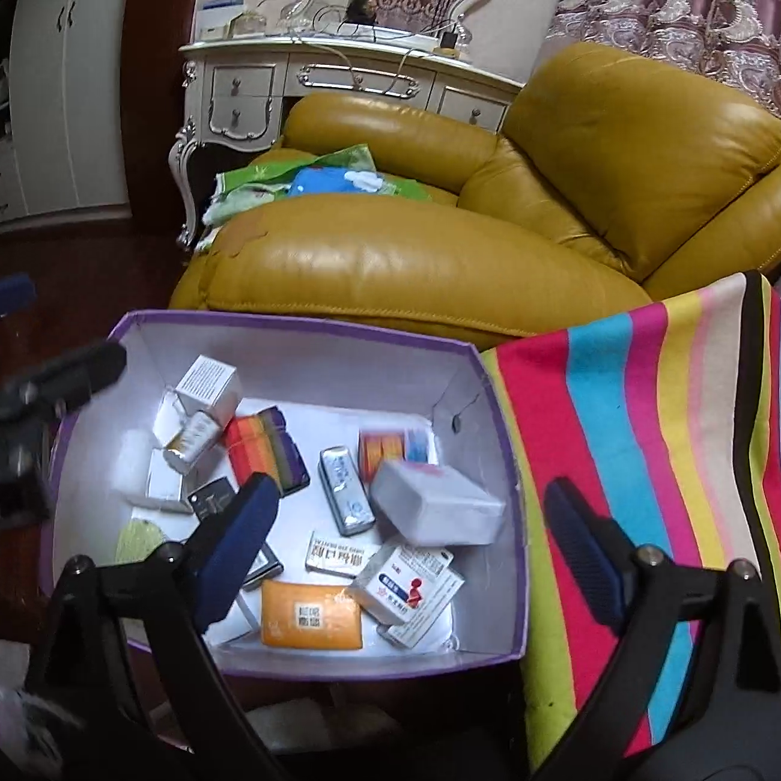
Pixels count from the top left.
> What's the actual width across the small silvery packet? Answer in a sentence.
For the small silvery packet, the width is 32 mm.
> How far is the small silvery packet at (346, 490) located from the purple-rimmed box at (298, 328)? Answer in a sentence.
Taking depth into account, the small silvery packet and the purple-rimmed box are 137 mm apart.
> Depth-wise, which is further back, the mustard leather armchair or the purple-rimmed box? Answer in a sentence.
Measured from the camera, the farther of the mustard leather armchair and the purple-rimmed box is the mustard leather armchair.
> Which would the camera see as farther away: the striped cloth or the white dressing table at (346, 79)? Answer in a sentence.
Between the striped cloth and the white dressing table, the greater distance from the camera belongs to the white dressing table.
